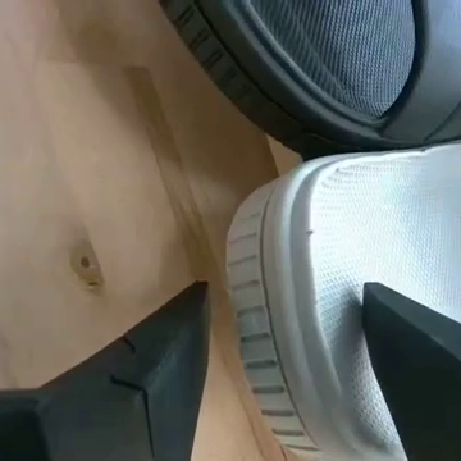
The dark grey slide at (356, 76) — how much sideways and how much up or down to line up?
Options: 1.6 cm to the right, then 5.4 cm down | 1.6 cm to the right, then 5.4 cm up
1.6 cm to the right, then 5.4 cm up
How far left or right should I steer the arm to line up with the ribbed sole at (246, 275)?
1.3 cm to the left
How far away does the ribbed sole at (246, 275) sit from the point where this was shot?
Options: 10.2 cm | 6.6 cm | 15.8 cm | 4.3 cm
10.2 cm
My hand camera: how far up or down to the ribbed sole at (246, 275) from my aim?
0.9 cm up
What's the approach-axis offset to the dark grey slide at (356, 76) from the fingertips?
Options: 2.2 cm | 1.1 cm | 4.2 cm | 8.1 cm
2.2 cm
